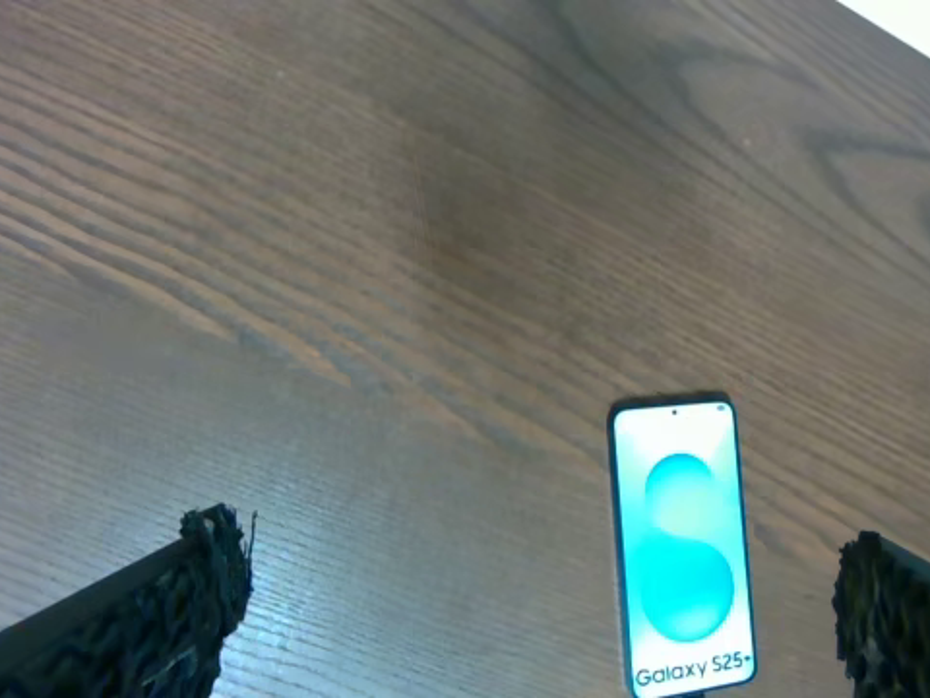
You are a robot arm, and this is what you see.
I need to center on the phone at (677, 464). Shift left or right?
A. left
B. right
B
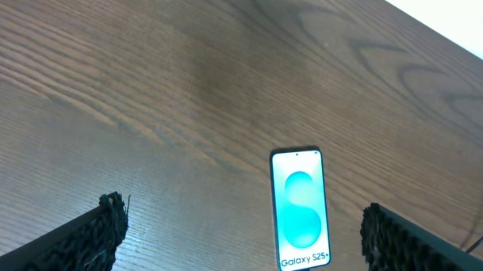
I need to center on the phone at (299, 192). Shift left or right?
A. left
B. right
B
